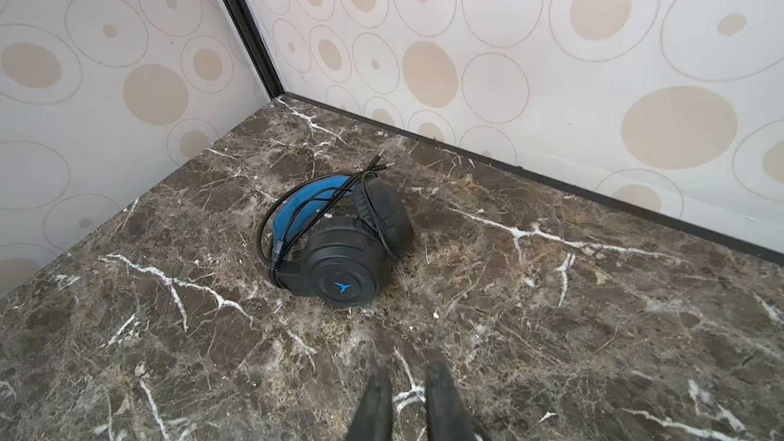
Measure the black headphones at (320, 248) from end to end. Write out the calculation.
Actual span ≈ 17.2 cm
Edge pixels: (268, 272), (406, 210)
Apparent span = √((406 - 268)² + (272 - 210)²) = 151 px
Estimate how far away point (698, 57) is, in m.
0.321
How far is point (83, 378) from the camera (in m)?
0.380
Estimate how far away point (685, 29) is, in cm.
31.4
